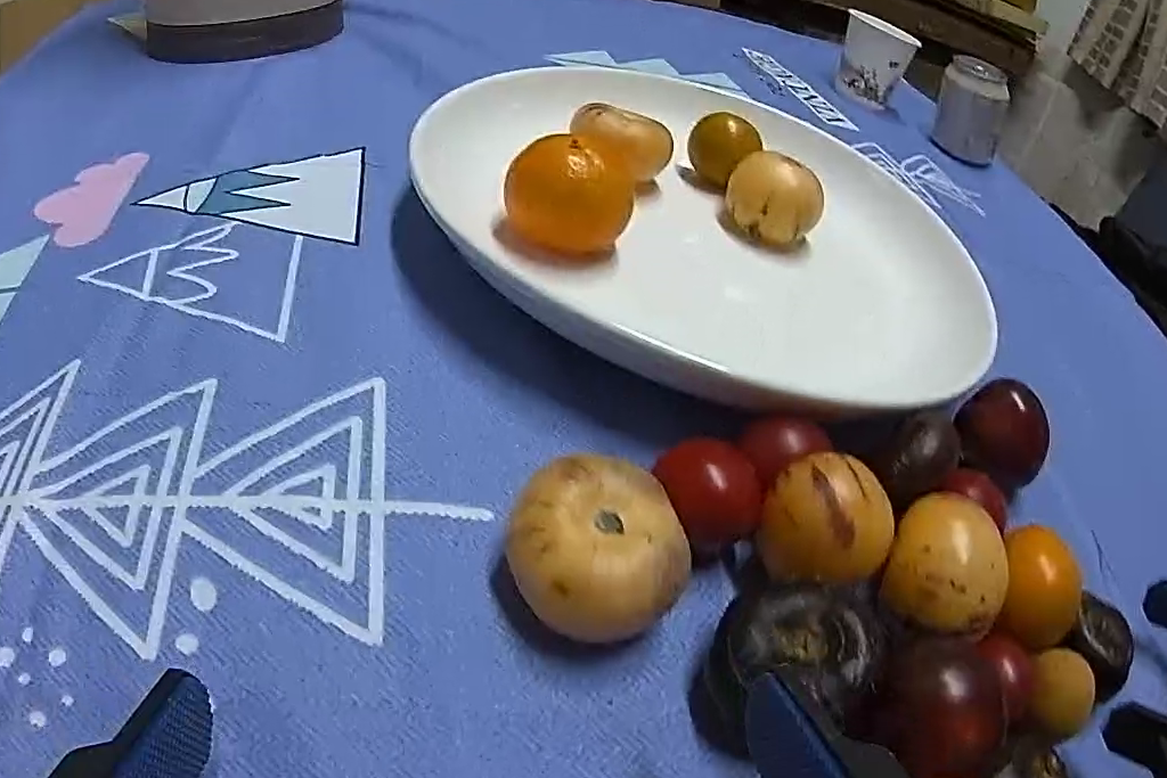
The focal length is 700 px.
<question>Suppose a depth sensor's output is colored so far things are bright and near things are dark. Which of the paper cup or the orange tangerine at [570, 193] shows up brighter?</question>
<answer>The paper cup</answer>
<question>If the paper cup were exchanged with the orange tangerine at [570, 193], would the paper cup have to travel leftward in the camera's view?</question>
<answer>Yes</answer>
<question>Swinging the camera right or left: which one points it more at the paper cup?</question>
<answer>Right</answer>
